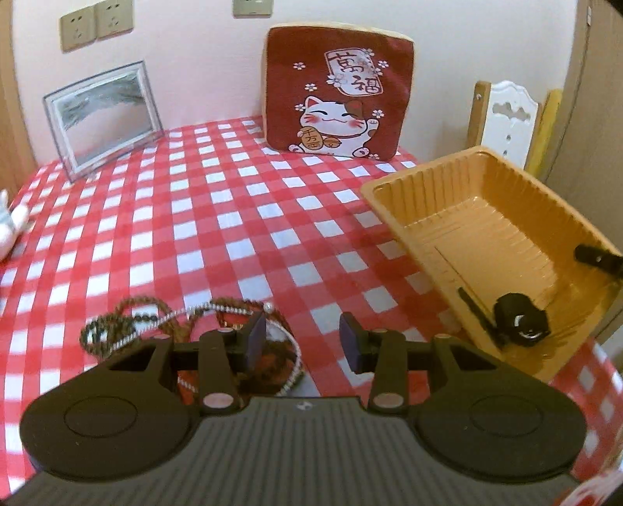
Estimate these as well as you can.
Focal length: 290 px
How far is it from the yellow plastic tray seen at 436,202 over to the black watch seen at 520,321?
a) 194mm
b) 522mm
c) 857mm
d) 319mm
a
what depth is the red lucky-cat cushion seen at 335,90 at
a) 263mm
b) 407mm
b
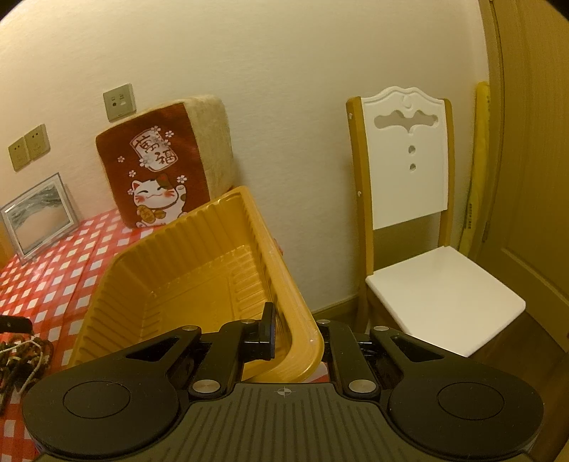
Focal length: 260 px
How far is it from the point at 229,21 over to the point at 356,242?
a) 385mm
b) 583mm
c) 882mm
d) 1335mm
c
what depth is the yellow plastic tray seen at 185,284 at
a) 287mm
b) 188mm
a
